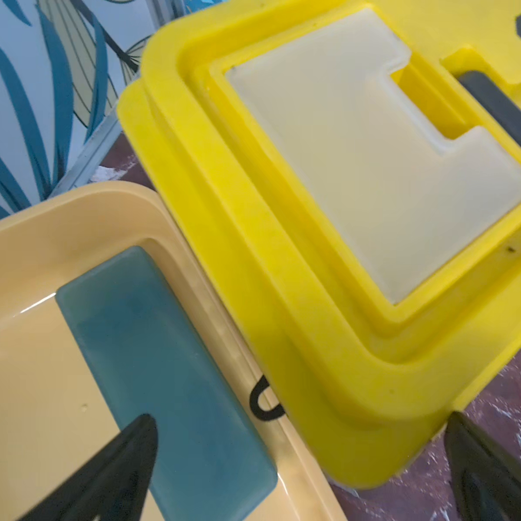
Check the distance from my fingertips to the yellow tray at [0, 418]. [centimetres]

Distance is 25.1 cm.

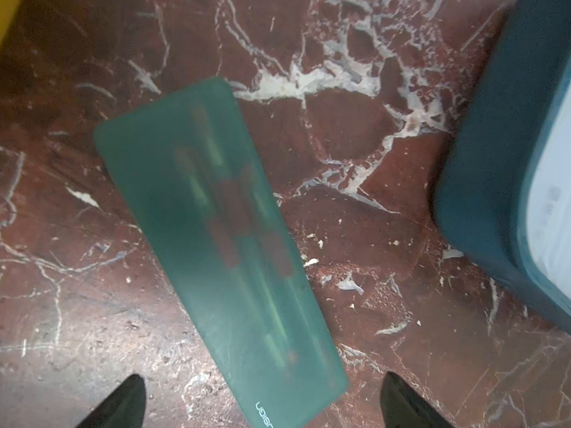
Check the distance from my fingertips to the carried green case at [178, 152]. [centimetres]

Distance is 10.3 cm.

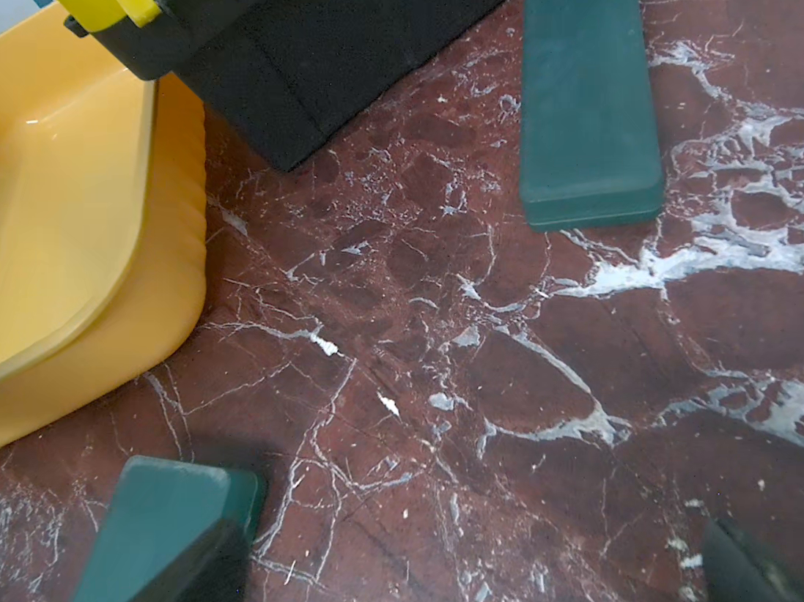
Check the distance from my fingertips to the yellow tray at [15, 286]. [centimetres]

Distance is 44.6 cm.

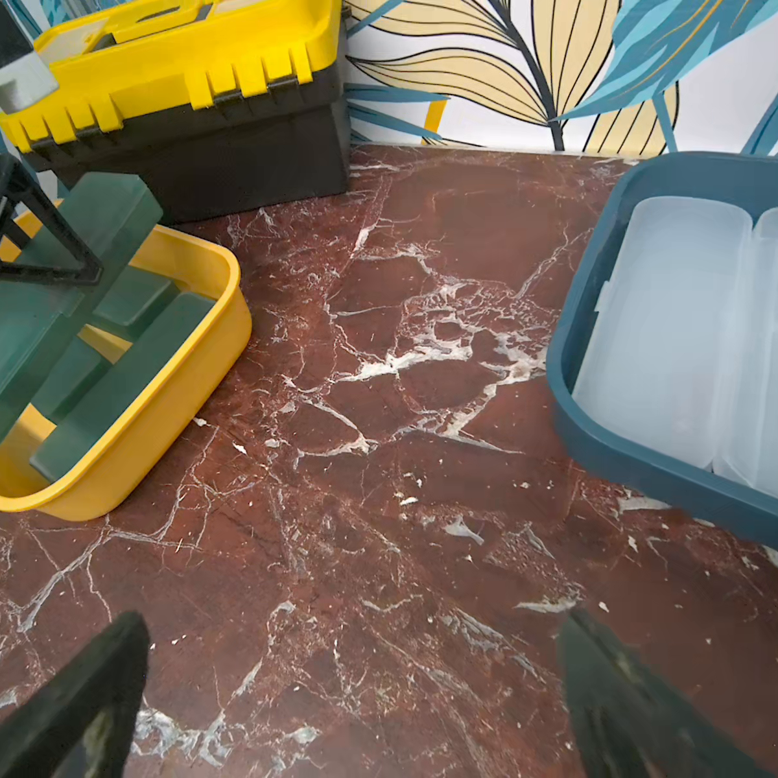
Check the distance from my fingertips to the yellow bin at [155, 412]. [centimetres]

Distance is 27.2 cm.

